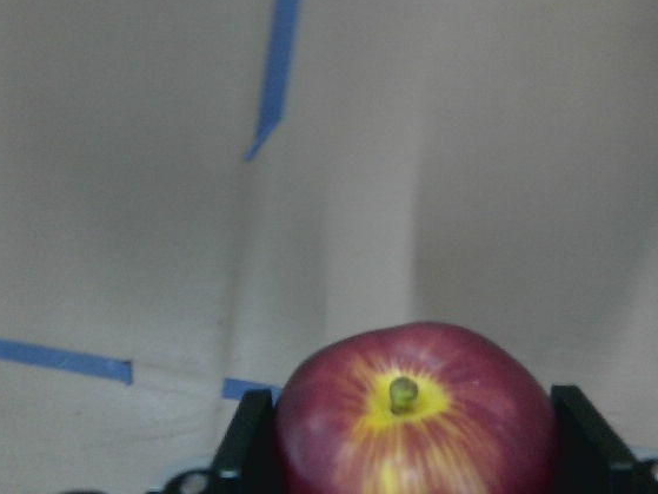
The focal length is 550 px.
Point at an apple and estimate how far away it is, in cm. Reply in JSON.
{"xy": [414, 408], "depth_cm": 13.0}
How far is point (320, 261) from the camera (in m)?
0.225
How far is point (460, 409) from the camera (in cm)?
12.9
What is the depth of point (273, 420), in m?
0.140
